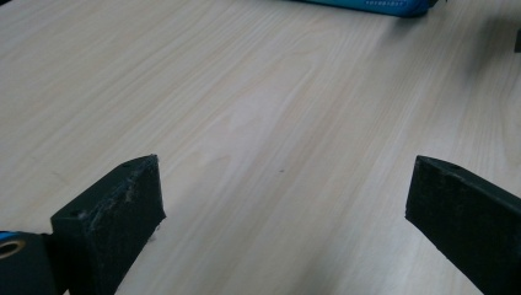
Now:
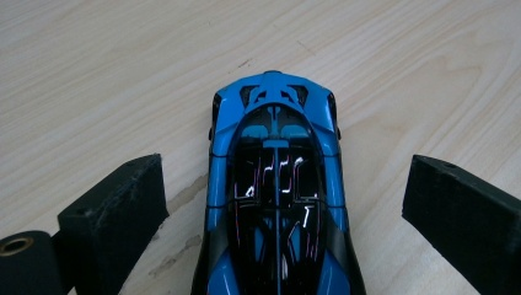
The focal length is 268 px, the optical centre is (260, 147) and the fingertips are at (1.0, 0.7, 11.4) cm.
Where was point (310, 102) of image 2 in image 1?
out of view
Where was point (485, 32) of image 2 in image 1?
[239, 114]
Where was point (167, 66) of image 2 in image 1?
out of view
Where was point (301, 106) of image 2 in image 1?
out of view
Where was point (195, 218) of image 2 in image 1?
out of view
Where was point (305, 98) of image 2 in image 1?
out of view
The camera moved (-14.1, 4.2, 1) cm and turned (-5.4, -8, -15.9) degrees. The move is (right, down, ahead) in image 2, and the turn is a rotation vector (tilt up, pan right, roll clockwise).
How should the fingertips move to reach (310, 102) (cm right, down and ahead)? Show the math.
Same point in image 1: out of view, so can't triangulate
Depth ≈ 11.5 cm
Right of the camera = (x - centre x) · depth / focal length = (310 - 260) · 11.5 / 268 = 2.1 cm
Down from the camera = (y - centre y) · depth / focal length = (102 - 147) · 11.5 / 268 = -1.9 cm
From the fingertips = (right, down, depth) - fingertips = (2.1, -1.9, 11.5) - (1.0, 0.7, 11.4) = (1.1, -2.6, 0.1) cm
Would the fingertips close on that exact spot? no
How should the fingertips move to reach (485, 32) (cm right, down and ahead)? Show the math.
Same point in image 1: (239, 114)
Lens distortion: small
Without the rotation = (239, 114) rotated by (5.4, 8, 15.9) degrees = (290, 89)
Disparity in x = 290 - 485 = -195 px
Pixels from centre = 290 - 260 = 30 px
Depth = (focal length · move right - pixels from centre · move ahead) / disparity = (268 · (-14.1) - 30 · 1) / (-195) = (-3778.8 - 30) / (-195) = -3808.8 / (-195) = 19.5 cm
Right of the camera ≈ 16.6 cm
Down from the camera ≈ -8.5 cm
From the fingertips = (right, down, depth) - fingertips = (16.6, -8.5, 19.5) - (1.0, 0.7, 11.4) = (15.6, -9.2, 8.1) cm
Would the fingertips close on that exact spot? no
